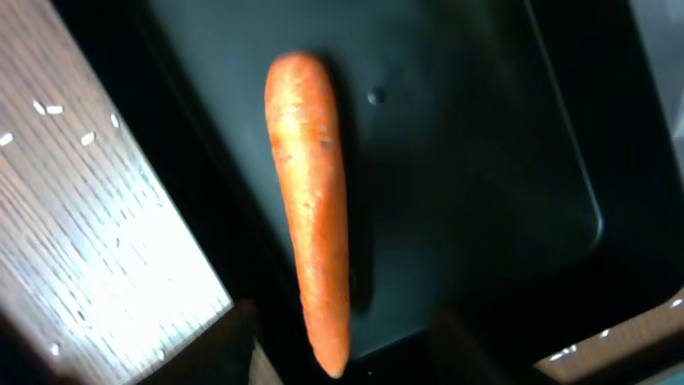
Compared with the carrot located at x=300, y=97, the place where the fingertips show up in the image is lower.
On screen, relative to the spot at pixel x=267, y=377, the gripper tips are higher.
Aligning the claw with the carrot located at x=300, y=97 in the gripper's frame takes 0.017 m to the left and 0.044 m up.
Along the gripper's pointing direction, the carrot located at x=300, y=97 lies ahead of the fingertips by 0.076 m.
